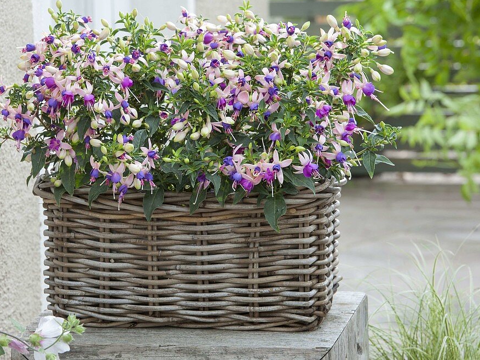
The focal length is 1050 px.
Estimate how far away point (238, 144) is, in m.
1.391
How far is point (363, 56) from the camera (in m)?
1.393
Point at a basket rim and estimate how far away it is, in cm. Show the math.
Location: (82, 193)
Opposite edges: (34, 190), (345, 183)
Apparent size = sqrt((345 - 34)^2 + (190 - 183)^2) = 311 px
True size ≈ 42.8 cm
Distance from the camera = focal length * true size / apparent size = 1050 * 42.8 / 311 = 144.5 cm
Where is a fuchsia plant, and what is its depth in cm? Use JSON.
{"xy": [193, 107], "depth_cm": 137.4}
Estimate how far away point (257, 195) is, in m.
1.423
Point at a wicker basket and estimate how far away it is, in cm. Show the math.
Location: (193, 262)
Opposite edges: (46, 257), (335, 264)
Apparent size = sqrt((335 - 46)^2 + (264 - 257)^2) = 289 px
True size ≈ 39.7 cm
Distance from the camera = focal length * true size / apparent size = 1050 * 39.7 / 289 = 144.2 cm
